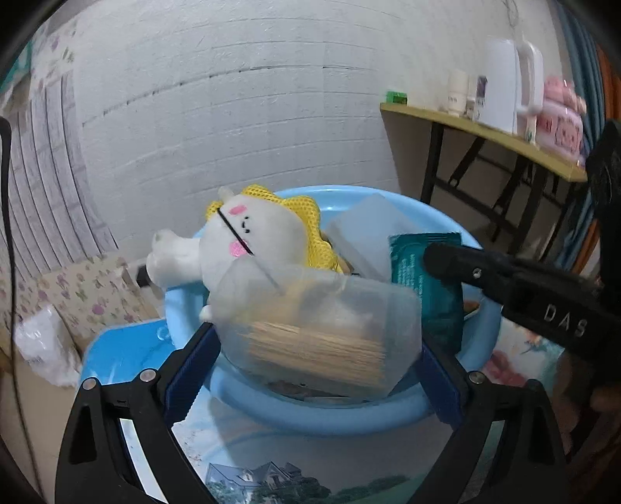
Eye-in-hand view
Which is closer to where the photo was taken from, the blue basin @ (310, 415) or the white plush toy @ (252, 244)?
the blue basin

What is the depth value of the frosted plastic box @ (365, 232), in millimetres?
181 mm

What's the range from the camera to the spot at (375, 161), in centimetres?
73.5 cm

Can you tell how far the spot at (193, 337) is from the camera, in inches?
3.6 in

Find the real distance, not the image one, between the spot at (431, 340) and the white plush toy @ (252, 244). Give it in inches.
4.3 in

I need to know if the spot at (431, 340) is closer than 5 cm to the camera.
no

